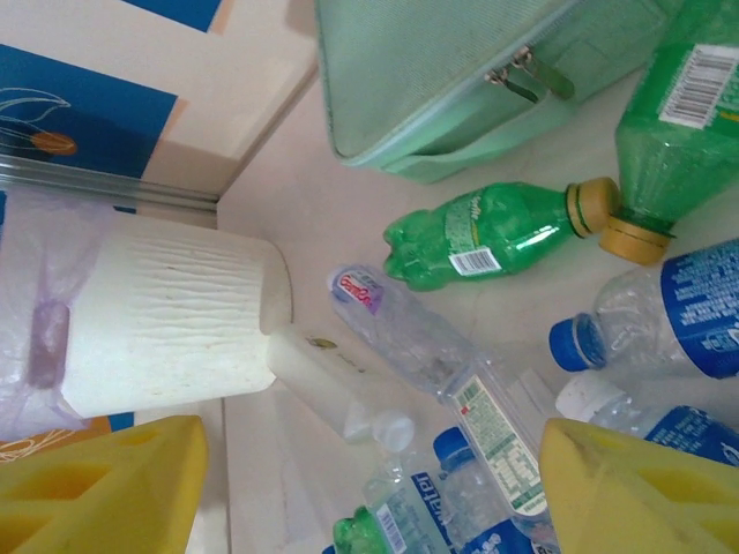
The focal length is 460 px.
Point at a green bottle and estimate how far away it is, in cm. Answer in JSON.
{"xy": [493, 231], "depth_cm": 27.0}
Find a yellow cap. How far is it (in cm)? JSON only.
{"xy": [625, 239], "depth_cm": 21.9}
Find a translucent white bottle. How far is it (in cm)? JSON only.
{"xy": [665, 320], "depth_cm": 19.4}
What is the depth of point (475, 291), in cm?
34.7
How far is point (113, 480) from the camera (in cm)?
6.5
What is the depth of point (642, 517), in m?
0.061
